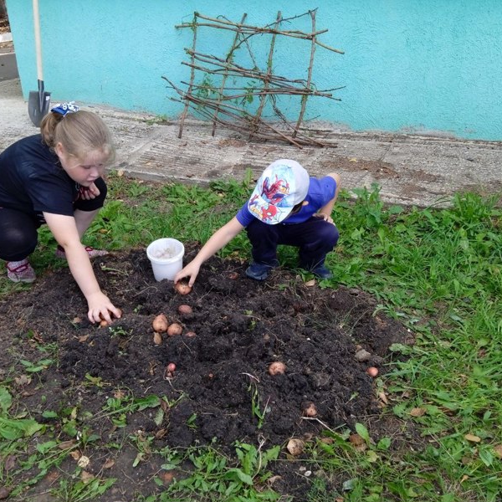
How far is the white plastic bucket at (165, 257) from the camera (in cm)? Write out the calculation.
Opposite edges: (165, 237), (165, 279)
Real span: about 24.3 cm
Span in pixels = 279 - 237 = 42 px
Focal length: about 490 px
Depth = focal length * real span / span in pixels = 490 * 24.3 / 42 = 283.5 cm
